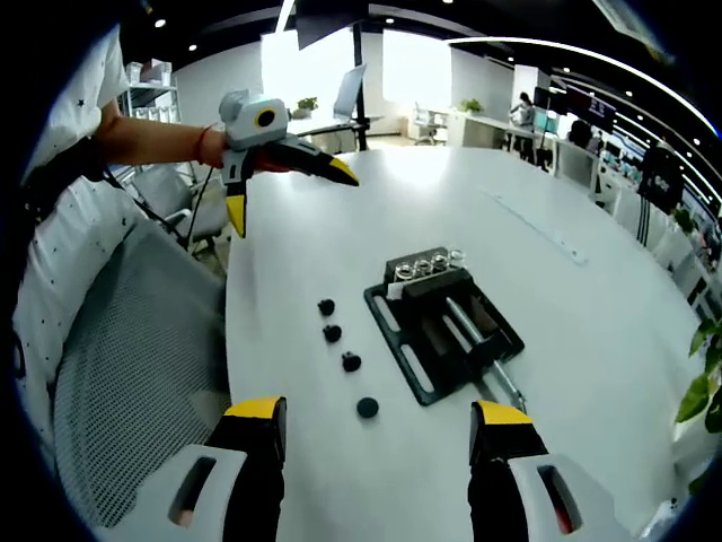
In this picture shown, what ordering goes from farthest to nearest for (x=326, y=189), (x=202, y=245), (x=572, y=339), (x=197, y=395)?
(x=202, y=245) → (x=326, y=189) → (x=572, y=339) → (x=197, y=395)

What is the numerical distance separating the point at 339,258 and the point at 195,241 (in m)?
1.250

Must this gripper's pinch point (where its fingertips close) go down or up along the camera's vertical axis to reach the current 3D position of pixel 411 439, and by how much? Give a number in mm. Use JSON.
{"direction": "down", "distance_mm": 67}

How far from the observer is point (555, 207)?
1.665 feet

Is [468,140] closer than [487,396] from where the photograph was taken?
No

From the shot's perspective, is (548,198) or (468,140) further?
(468,140)

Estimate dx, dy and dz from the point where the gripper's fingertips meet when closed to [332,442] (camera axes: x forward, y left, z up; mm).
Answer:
(46, 38, -69)

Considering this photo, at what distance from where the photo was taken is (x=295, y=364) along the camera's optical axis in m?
0.223

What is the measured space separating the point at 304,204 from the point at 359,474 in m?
0.465

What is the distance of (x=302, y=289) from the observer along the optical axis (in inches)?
11.58

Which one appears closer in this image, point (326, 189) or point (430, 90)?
point (326, 189)

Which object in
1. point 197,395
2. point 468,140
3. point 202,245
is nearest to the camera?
point 197,395

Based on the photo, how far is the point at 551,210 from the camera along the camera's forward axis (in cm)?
48.5

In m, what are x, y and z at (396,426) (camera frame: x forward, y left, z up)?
(0.181, -0.020, -0.119)

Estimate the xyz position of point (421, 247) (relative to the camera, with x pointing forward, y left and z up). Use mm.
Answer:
(351, -73, 60)

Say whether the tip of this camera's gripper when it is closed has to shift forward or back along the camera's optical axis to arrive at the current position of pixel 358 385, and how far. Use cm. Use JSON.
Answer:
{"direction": "forward", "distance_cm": 8.3}

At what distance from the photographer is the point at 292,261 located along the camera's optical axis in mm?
332

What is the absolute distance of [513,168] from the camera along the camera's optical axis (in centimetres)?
71.7

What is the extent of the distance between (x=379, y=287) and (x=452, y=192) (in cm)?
35.6

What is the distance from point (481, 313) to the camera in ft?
0.765

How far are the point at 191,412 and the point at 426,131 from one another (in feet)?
15.535

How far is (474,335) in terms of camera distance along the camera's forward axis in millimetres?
202

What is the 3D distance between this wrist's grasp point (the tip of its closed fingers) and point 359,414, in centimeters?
8.2

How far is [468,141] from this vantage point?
3.142m

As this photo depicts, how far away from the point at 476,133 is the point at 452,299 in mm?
4127

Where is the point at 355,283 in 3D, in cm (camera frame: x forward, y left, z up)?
(29.9, 2.1, 0.5)

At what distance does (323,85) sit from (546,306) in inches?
174.27
